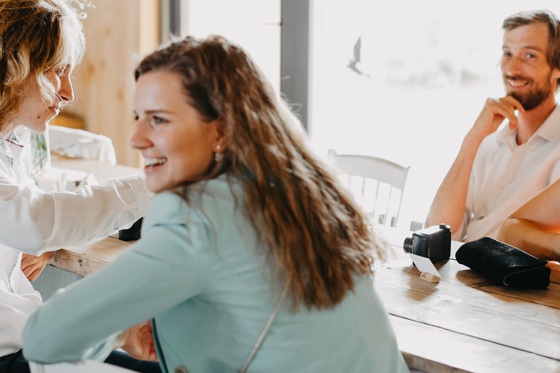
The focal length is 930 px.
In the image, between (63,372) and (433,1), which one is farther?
(433,1)

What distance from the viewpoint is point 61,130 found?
3555 mm

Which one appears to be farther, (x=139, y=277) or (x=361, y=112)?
(x=361, y=112)

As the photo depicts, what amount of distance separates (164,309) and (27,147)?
47.7 inches

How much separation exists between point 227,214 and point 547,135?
1.62 m

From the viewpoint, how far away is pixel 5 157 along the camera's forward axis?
1876 millimetres

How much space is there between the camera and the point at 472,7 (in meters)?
4.47

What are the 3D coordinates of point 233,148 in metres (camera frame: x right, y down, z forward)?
(-0.06, -0.05, 1.29)

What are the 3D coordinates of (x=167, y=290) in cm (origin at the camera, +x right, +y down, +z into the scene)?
(-14, 13, 119)

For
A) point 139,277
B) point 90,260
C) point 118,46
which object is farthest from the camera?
point 118,46

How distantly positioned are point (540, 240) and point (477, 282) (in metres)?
0.25

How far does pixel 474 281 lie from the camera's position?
1838mm

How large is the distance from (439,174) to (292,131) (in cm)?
335

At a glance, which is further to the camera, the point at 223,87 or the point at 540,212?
the point at 540,212

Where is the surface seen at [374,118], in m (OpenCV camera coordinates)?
(0.51, -0.36, 4.95)

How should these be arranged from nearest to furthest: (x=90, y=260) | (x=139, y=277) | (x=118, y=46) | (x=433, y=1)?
(x=139, y=277) → (x=90, y=260) → (x=433, y=1) → (x=118, y=46)

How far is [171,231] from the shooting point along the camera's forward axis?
3.95 feet

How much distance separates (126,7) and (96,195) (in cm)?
389

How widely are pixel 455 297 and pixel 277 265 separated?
0.62 meters

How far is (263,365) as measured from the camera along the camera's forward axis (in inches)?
48.3

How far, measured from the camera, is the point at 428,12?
4653 mm

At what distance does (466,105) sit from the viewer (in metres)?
4.52

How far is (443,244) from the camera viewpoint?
6.56 ft
